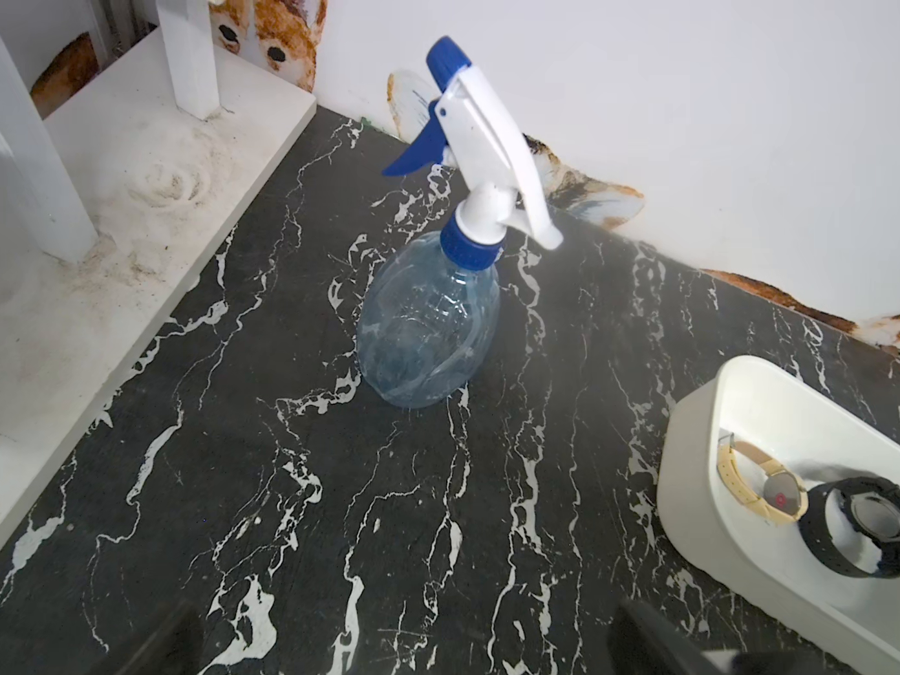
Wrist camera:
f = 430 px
Would pulling the white storage box @ (686, 470) to the left bring it closer to the centre of the photo?
yes
Turn this photo upside down. Is the black watch @ (864, 527) then to the right or left of the gripper?
left
